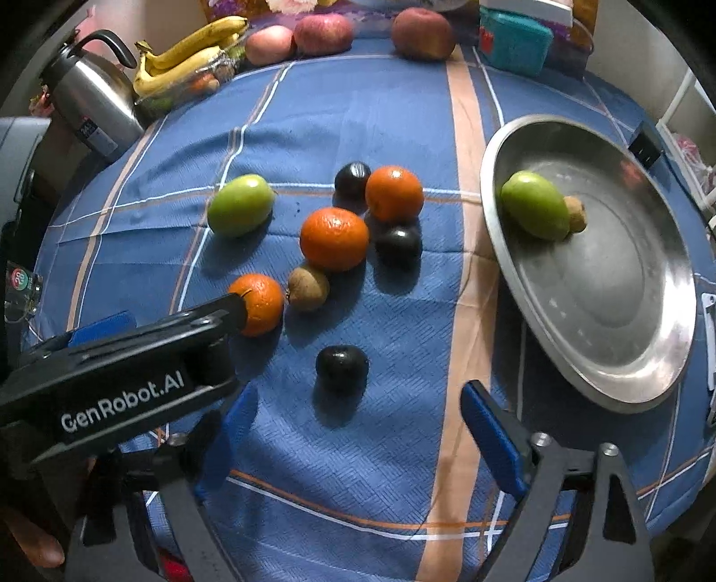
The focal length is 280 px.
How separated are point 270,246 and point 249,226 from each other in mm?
21

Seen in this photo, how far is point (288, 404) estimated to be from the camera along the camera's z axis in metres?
0.152

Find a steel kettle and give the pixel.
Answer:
(90, 107)

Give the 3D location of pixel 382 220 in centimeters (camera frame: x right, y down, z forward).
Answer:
(1.5, -5.3, 16.0)

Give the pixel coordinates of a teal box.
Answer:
(514, 40)

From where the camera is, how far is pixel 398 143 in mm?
182

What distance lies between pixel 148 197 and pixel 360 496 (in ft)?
1.115

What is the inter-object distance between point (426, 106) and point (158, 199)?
0.912 ft

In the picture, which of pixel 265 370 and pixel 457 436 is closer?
pixel 457 436

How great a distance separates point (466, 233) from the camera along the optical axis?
0.159m

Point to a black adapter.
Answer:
(646,146)

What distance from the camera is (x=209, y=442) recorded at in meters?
0.069

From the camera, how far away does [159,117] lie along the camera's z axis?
10.85 inches

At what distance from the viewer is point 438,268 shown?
159 mm

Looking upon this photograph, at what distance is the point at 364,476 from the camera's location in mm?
135

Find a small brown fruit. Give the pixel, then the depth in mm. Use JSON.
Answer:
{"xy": [576, 214], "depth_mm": 135}

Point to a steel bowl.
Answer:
[627,366]

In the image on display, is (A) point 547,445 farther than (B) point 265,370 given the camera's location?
No

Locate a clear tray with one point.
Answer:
[181, 89]

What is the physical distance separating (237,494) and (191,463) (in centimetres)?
11.4

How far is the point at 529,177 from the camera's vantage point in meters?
0.132

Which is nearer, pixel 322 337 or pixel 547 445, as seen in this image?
pixel 547 445

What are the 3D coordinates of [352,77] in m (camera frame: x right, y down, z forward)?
(-0.005, -0.247, 0.217)
